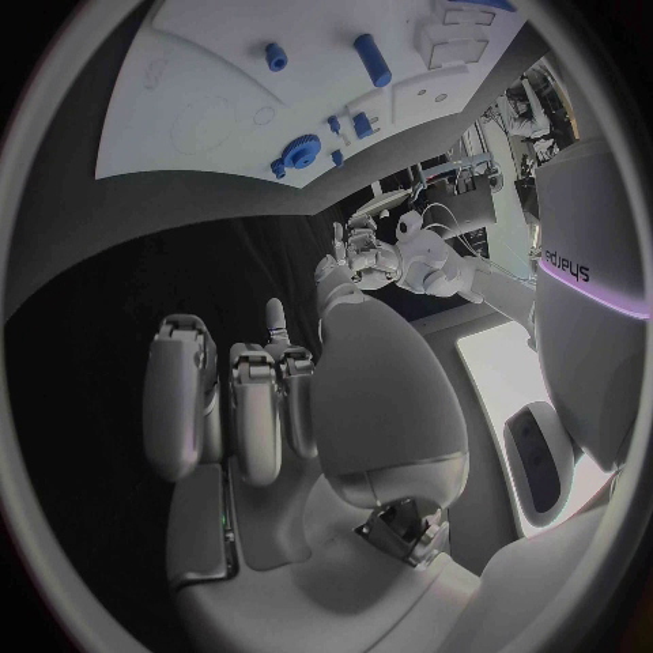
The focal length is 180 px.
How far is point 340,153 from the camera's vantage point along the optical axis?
0.28 meters

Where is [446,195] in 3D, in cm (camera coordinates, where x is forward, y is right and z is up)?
(123.0, 109.2, 91.2)

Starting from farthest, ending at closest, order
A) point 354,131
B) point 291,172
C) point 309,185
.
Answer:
point 309,185
point 291,172
point 354,131

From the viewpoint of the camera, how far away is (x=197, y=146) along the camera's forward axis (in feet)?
0.40

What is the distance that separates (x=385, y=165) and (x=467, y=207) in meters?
1.23

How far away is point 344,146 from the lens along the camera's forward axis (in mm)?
274

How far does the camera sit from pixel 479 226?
1079 mm

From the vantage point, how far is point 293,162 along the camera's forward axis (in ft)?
0.76

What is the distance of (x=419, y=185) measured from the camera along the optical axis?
4.011 feet

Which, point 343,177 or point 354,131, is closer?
point 354,131

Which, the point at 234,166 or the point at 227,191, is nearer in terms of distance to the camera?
the point at 234,166

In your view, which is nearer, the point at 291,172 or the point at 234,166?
the point at 234,166

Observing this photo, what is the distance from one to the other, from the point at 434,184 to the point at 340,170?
4.969ft

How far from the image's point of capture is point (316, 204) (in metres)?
0.61

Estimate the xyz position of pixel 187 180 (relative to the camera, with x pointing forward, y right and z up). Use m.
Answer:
(0.159, -0.164, 0.141)

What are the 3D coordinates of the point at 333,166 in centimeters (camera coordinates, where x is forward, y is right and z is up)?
(35.9, 2.7, 29.1)

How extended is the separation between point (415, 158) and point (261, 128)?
577mm

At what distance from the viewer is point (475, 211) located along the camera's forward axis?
1056 mm

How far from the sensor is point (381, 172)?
0.53m

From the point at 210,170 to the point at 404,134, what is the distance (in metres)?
0.39

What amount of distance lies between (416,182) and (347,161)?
1.39 metres

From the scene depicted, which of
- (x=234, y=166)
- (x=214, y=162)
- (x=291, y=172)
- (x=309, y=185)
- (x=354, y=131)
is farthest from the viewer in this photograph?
(x=309, y=185)

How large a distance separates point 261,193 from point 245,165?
0.13 meters
